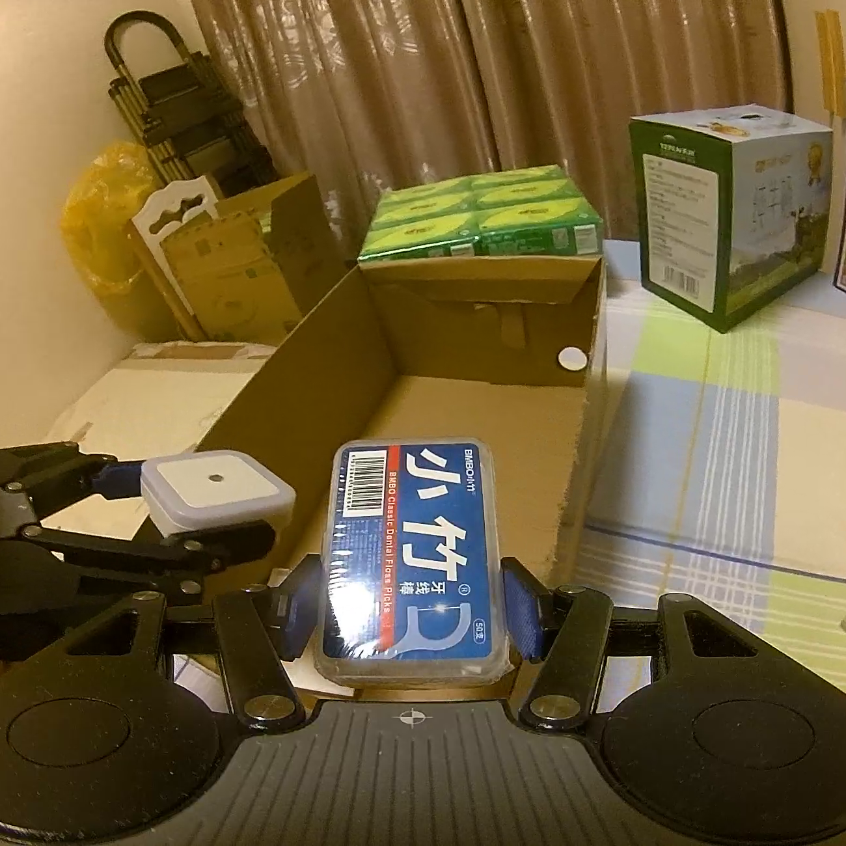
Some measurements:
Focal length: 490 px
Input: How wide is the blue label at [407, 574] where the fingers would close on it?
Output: 4.4 cm
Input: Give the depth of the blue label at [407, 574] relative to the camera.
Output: 12.8 cm
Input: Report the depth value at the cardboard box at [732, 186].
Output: 30.4 cm
